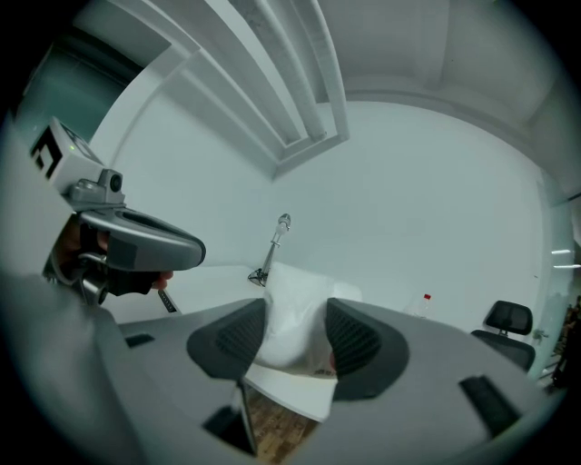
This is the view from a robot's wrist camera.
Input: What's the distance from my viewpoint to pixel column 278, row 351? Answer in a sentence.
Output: The camera depth at pixel column 278, row 351 is 9.5 centimeters.
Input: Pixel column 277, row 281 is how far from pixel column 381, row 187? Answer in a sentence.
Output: As the crow flies, pixel column 381, row 187 to pixel column 277, row 281 is 85.3 centimeters.
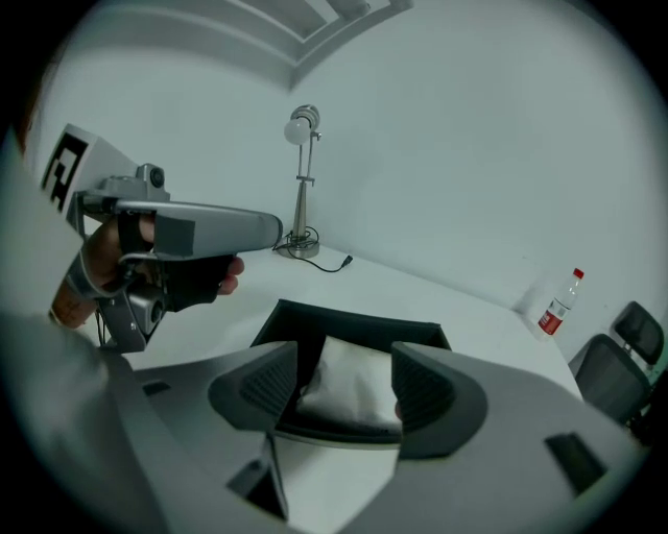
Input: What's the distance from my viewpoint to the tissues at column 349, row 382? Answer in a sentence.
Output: The camera depth at the tissues at column 349, row 382 is 13.4 centimeters.
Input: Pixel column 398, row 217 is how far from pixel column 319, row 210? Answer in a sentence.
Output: As the crow flies, pixel column 319, row 210 to pixel column 398, row 217 is 30.3 centimeters.
